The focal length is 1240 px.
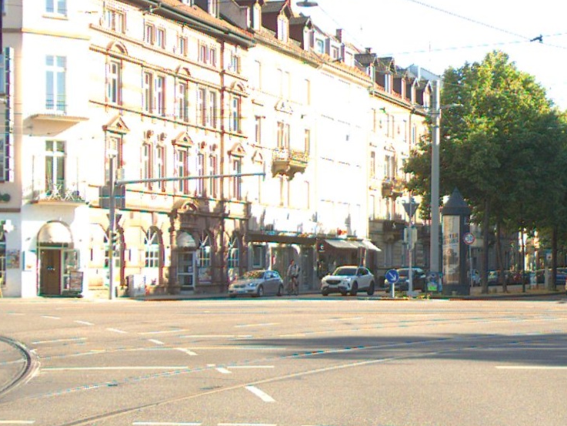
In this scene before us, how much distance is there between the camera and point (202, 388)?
13977 mm

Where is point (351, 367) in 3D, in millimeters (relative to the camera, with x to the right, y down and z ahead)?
(894, 1932, 16262)

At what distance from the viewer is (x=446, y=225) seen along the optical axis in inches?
2554

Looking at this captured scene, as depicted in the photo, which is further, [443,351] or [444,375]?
[443,351]

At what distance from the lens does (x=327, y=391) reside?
529 inches

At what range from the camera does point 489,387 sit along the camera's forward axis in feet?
45.8

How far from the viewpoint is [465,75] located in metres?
70.3

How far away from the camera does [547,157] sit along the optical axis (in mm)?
69991

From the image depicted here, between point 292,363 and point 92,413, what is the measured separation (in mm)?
5381

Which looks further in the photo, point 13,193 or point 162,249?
point 162,249

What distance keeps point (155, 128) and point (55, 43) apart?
8.79 metres

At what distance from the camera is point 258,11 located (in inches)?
3130

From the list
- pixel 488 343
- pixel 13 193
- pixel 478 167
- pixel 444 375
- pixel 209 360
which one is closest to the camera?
pixel 444 375

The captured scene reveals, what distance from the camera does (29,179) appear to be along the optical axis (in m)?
59.2

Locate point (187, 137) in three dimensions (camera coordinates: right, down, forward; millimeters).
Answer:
(-5242, -3951, 70208)

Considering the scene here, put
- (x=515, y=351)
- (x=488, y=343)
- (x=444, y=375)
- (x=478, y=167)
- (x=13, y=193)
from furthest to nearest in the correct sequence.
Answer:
(x=478, y=167)
(x=13, y=193)
(x=488, y=343)
(x=515, y=351)
(x=444, y=375)

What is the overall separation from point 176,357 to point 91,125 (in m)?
44.0

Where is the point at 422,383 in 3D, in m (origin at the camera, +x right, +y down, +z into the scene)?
(1.62, 1.89, 14.38)

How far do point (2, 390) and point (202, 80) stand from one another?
59.1m

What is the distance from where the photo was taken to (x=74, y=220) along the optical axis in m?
60.1

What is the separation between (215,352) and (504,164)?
53.0 meters

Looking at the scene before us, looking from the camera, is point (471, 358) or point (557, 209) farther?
point (557, 209)

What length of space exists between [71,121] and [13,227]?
541cm
